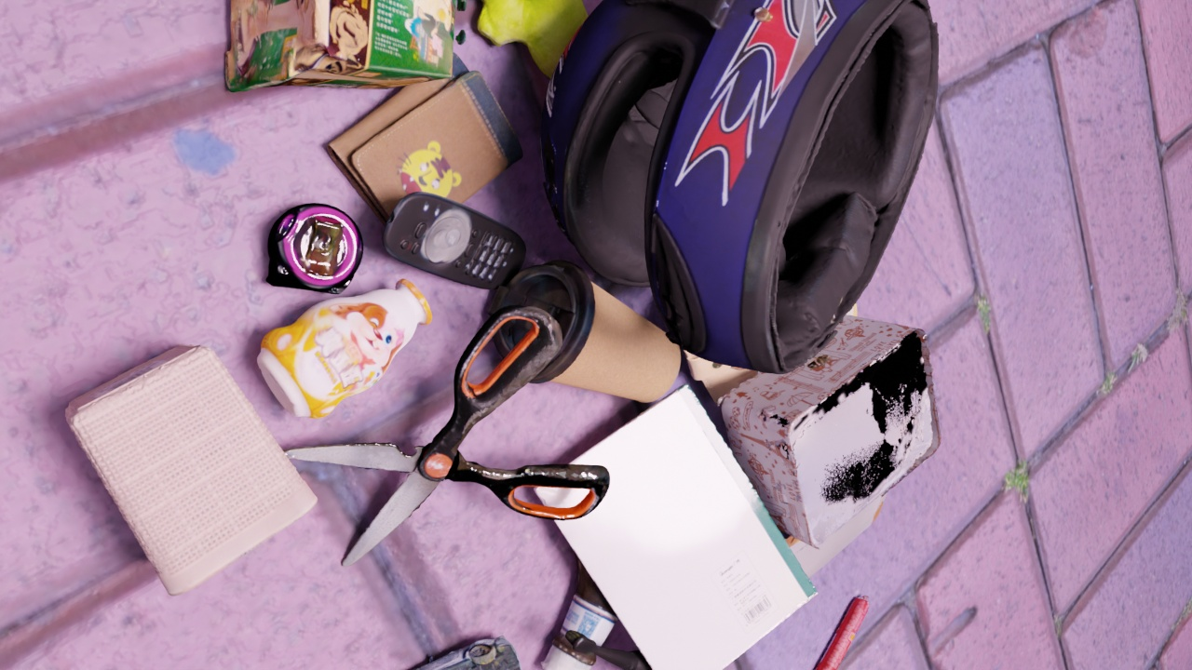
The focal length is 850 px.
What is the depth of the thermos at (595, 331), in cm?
64.9
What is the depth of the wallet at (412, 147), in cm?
59.2
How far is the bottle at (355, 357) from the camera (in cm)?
55.0
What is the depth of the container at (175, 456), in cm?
48.9
